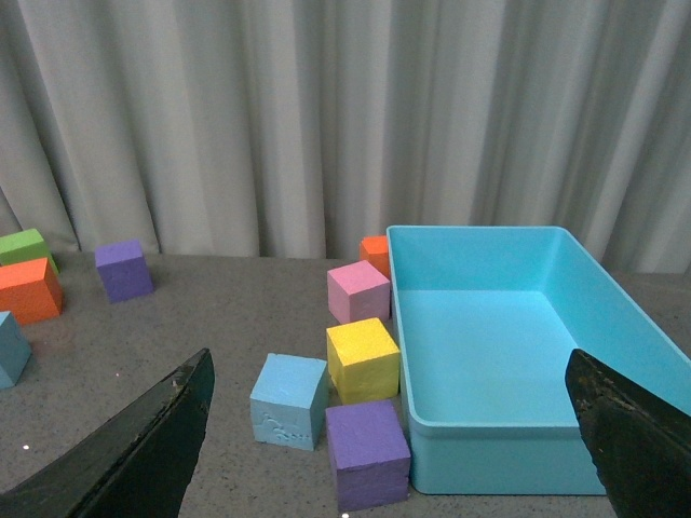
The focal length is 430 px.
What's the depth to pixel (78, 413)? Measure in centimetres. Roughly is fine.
44 cm.

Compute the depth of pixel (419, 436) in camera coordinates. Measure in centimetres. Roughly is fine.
32 cm.

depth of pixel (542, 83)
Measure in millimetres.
604 mm.

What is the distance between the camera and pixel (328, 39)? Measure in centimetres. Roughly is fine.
59 cm.

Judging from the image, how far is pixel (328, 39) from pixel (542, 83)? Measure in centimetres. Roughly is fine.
31 cm.

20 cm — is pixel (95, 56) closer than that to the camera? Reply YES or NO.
NO.

